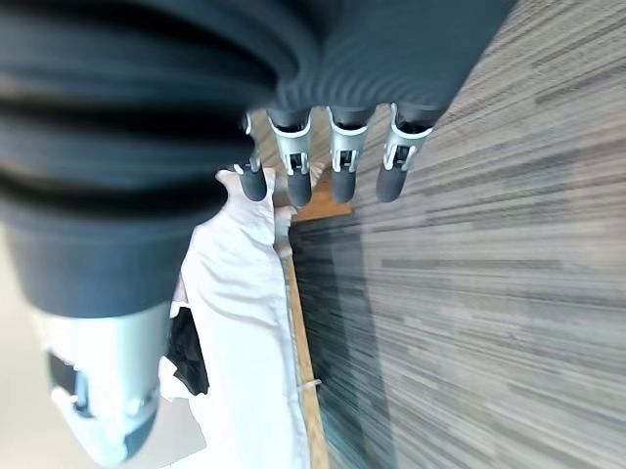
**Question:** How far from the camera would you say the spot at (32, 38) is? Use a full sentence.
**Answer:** The spot at (32, 38) sits 4.4 centimetres from the camera.

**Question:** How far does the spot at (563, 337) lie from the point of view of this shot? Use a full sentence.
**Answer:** The photo places the spot at (563, 337) at a depth of 59.8 centimetres.

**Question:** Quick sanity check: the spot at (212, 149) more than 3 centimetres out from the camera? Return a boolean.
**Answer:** true

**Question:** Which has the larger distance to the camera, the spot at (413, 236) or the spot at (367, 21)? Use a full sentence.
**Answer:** Of the spot at (413, 236) and the spot at (367, 21), the more remote from the camera is the spot at (413, 236).

